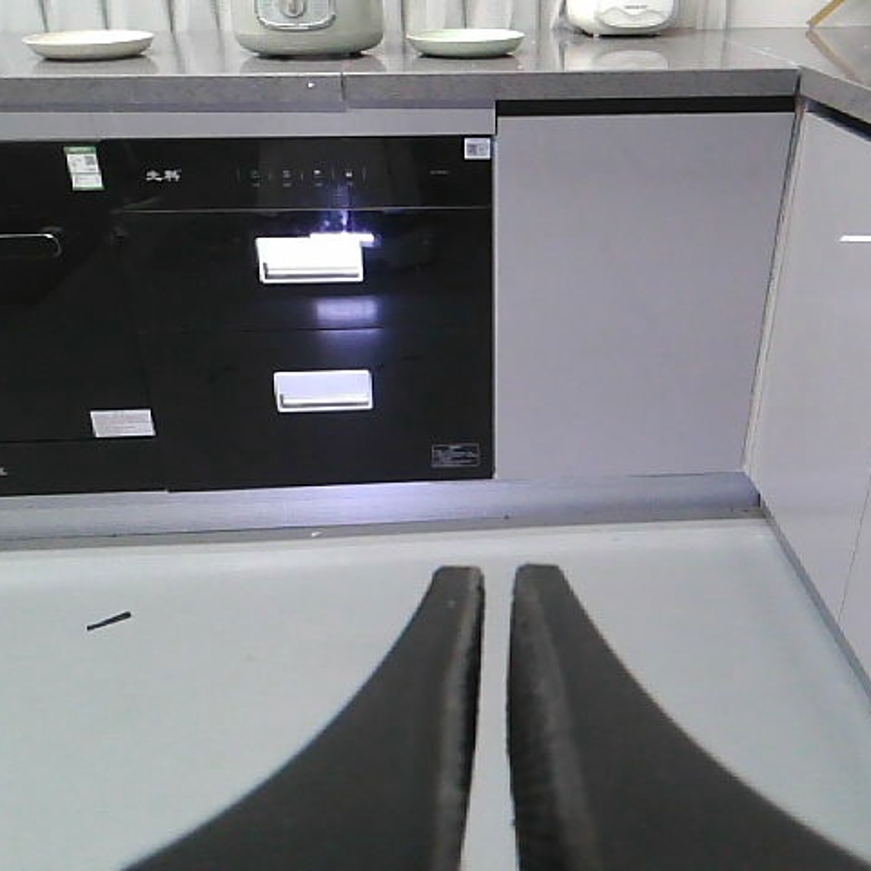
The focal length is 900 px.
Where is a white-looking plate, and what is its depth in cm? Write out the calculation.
Location: (461, 40)
Endpoints: (411, 43), (518, 43)
Size in pixels = 518 − 411 = 107 px
Real size ≈ 17.3 cm
Distance = focal length × real size / size in pixels = 900 × 17.3 / 107 = 145.5 cm
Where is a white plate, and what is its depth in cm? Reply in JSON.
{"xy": [88, 40], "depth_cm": 150.1}
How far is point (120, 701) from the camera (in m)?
1.339
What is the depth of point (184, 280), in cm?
145.4
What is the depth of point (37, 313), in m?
1.460
